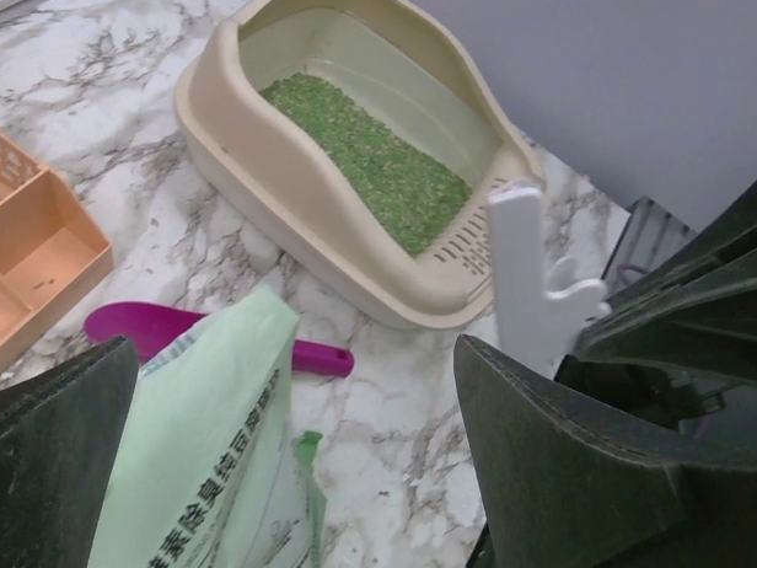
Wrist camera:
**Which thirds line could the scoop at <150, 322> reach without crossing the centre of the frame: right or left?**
left

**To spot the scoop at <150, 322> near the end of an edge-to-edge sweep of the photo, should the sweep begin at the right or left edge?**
right

